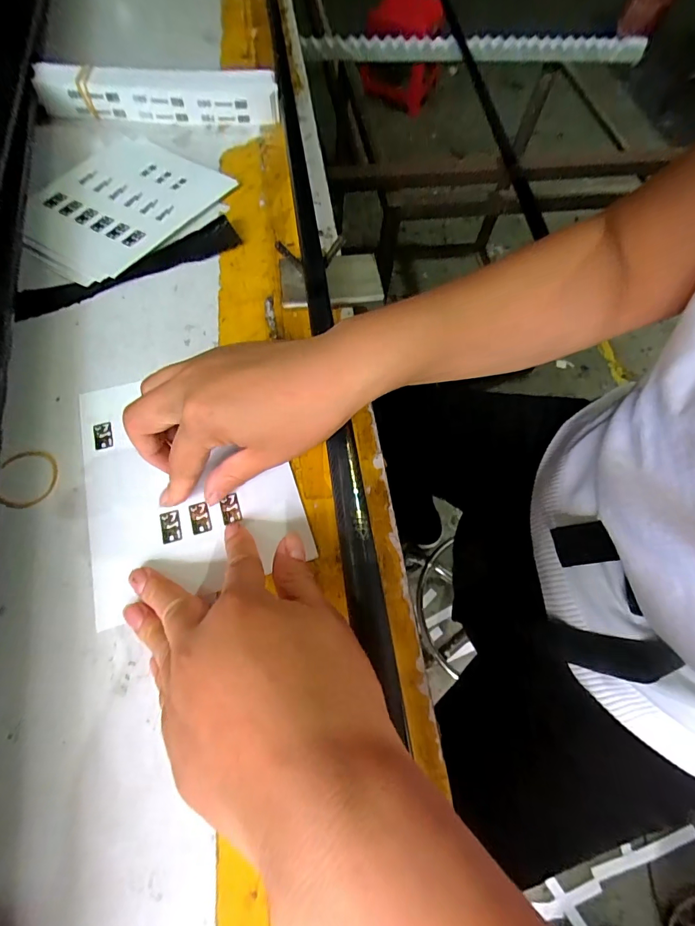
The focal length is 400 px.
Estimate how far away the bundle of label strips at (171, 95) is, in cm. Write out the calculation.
Endpoints: (35, 90), (277, 98)
Physical size ~ 25.3 cm
Apparent size = sqrt((277 - 35)**2 + (98 - 90)**2) = 242 px
Distance = focal length * physical size / apparent size = 400 * 25.3 / 242 = 41.8 cm
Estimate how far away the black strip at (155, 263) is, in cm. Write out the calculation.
Endpoints: (14, 312), (235, 230)
Physical size ~ 19.8 cm
Apparent size = sqrt((235 - 14)**2 + (312 - 230)**2) = 236 px
Distance = focal length * physical size / apparent size = 400 * 19.8 / 236 = 33.6 cm
